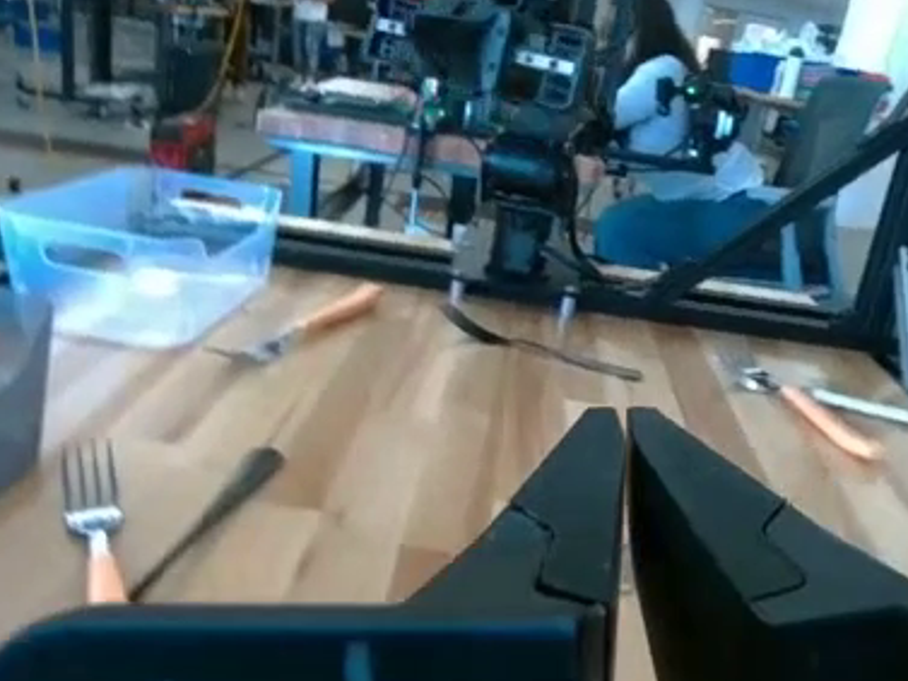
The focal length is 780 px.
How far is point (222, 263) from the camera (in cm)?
60.3
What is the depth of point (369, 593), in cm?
35.3
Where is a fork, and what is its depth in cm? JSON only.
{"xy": [92, 487], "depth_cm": 39.3}
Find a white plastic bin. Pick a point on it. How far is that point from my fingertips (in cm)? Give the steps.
Where the fingertips would meet: pixel (627, 446), depth ≈ 11.0 cm
White plastic bin: pixel (140, 241), depth ≈ 53.8 cm
Forward = object depth − fingertip depth = 53.8 − 11.0 = 42.8 cm
Right of the fingertips ≈ -29.7 cm
Down from the fingertips ≈ -6.7 cm
Straight-line distance = √(forward² + right² + down²) = √(42.8² + (-29.7)² + (-6.7)²) = 52.5 cm
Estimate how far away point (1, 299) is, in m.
0.397
